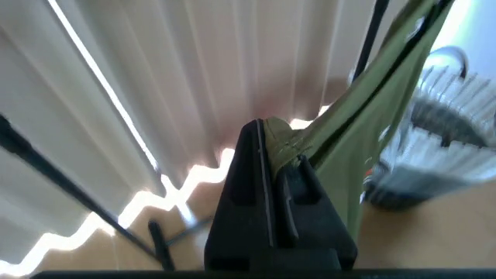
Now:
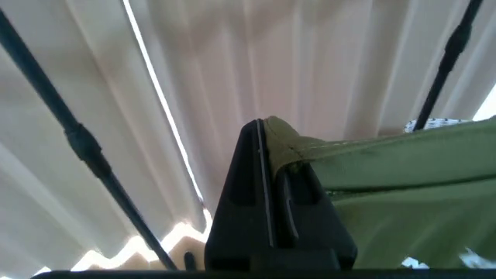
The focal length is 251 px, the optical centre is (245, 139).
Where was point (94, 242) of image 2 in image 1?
[46, 226]
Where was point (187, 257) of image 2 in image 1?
[151, 227]
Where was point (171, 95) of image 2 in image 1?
[100, 57]
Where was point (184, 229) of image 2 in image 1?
[145, 197]
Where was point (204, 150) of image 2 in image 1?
[150, 116]
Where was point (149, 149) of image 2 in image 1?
[88, 120]
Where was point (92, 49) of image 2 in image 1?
out of view
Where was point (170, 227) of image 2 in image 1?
[128, 198]
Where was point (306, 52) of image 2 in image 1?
[246, 1]
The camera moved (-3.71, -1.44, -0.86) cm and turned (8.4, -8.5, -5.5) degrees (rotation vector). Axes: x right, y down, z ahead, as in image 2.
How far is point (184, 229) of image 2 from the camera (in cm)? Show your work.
Same point in image 1: (145, 197)
Lens distortion: small
With the camera's turn undone = (145, 197) rotated by (-8.4, 8.5, 5.5) degrees = (176, 225)
Parallax in x = 176 - 184 = -8 px, too small to triangulate
Depth ≈ 104.3 cm
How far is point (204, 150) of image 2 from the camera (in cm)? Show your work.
Same point in image 1: (150, 116)
Lens distortion: small
With the camera's turn undone = (150, 116) rotated by (-8.4, 8.5, 5.5) degrees = (192, 146)
Parallax in x = 192 - 204 = -12 px
Pixels from centre = 192 - 245 = -53 px
Depth = (focal length * move right - pixels from centre * move ahead) / parallax = (251 * (-3.71) - (-53) * (-0.86)) / (-12) = (-931.21 - 45.58) / (-12) = -976.79 / (-12) = 81.4 cm
